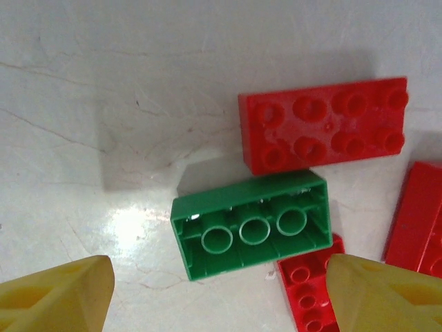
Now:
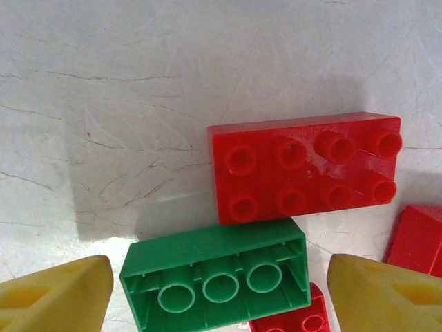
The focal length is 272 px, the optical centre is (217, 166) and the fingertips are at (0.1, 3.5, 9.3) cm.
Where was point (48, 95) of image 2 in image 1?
[104, 70]
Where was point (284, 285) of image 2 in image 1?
[308, 232]
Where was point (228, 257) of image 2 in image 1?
[260, 203]
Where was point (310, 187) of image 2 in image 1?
[329, 139]
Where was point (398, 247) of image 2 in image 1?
[408, 202]
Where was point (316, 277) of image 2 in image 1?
[335, 229]
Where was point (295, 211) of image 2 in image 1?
[316, 161]
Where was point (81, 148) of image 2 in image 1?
[131, 115]
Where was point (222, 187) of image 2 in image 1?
[255, 140]
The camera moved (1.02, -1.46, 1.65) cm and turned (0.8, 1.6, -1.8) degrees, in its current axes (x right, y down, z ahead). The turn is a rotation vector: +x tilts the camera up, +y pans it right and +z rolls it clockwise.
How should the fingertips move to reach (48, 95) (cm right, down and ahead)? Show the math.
In image 1: (104, 70)
Lens distortion: small
Without the rotation = (104, 70) rotated by (-0.8, -1.6, 1.8) degrees = (99, 69)
Parallax in x = 99 - 48 = 51 px
Pixels from centre = 99 - 217 = -118 px
Depth = (focal length * move right - pixels from centre * move ahead) / parallax = (272 * 1.02 - (-118) * 1.65) / 51 = (277.44 - (-194.7)) / 51 = 472.14 / 51 = 9.3 cm
Right of the camera = (x - centre x) * depth / focal length = (48 - 217) * 9.3 / 272 = -5.8 cm
Down from the camera = (y - centre y) * depth / focal length = (95 - 166) * 9.3 / 272 = -2.4 cm
Offset = (right, down, depth) - fingertips = (-5.8, -2.4, 9.3) - (0.1, 3.5, 9.3) = (-5.9, -5.9, 0.0) cm
Between the fingers? no
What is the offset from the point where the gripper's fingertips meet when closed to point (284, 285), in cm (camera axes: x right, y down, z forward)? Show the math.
In image 1: (308, 232)
Lens distortion: small
Without the rotation = (308, 232) rotated by (-0.8, -1.6, 1.8) degrees = (298, 238)
Parallax in y = 238 - 285 = -47 px
Pixels from centre = 238 - 166 = 72 px
Depth = (focal length * move down - pixels from centre * move ahead) / parallax = (272 * (-1.46) - 72 * 1.65) / (-47) = (-397.12 - 118.8) / (-47) = -515.92 / (-47) = 11.0 cm
Right of the camera = (x - centre x) * depth / focal length = (284 - 217) * 11.0 / 272 = 2.7 cm
Down from the camera = (y - centre y) * depth / focal length = (285 - 166) * 11.0 / 272 = 4.8 cm
Offset = (right, down, depth) - fingertips = (2.7, 4.8, 11.0) - (0.1, 3.5, 9.3) = (2.6, 1.3, 1.7) cm
Between the fingers? no
